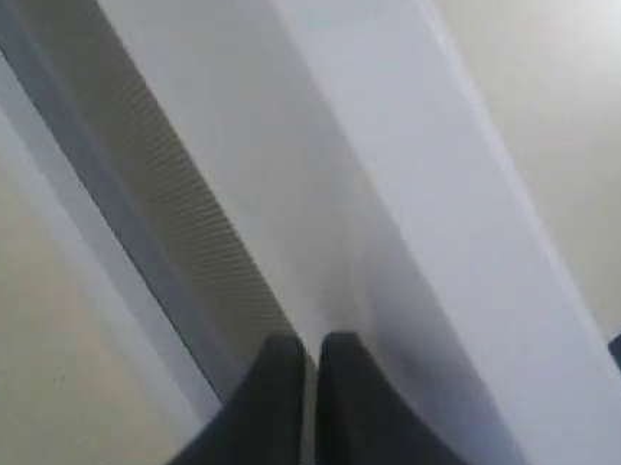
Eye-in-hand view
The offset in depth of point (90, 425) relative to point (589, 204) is -6.4in.
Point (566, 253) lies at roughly 18.3in from the camera.
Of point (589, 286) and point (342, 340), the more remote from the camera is point (589, 286).
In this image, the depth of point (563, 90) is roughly 19.1in.
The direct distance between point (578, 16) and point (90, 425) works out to 16.3in.
